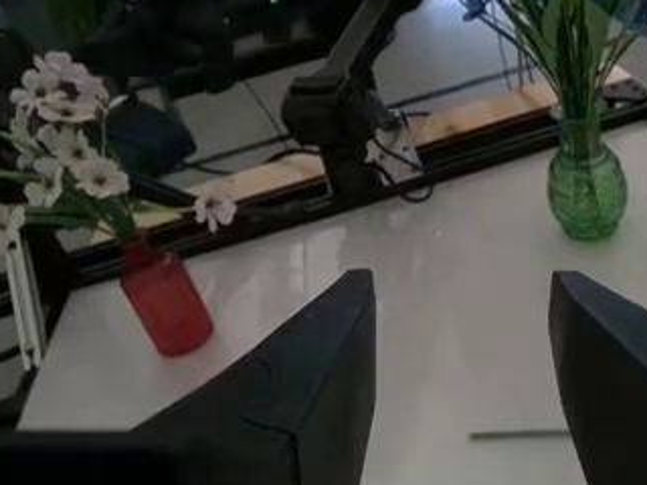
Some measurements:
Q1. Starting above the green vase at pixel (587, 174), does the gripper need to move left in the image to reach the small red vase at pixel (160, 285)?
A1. Yes.

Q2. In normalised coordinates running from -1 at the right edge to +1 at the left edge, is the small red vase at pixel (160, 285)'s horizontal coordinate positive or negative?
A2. Positive.

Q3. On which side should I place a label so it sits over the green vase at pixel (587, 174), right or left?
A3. Right.

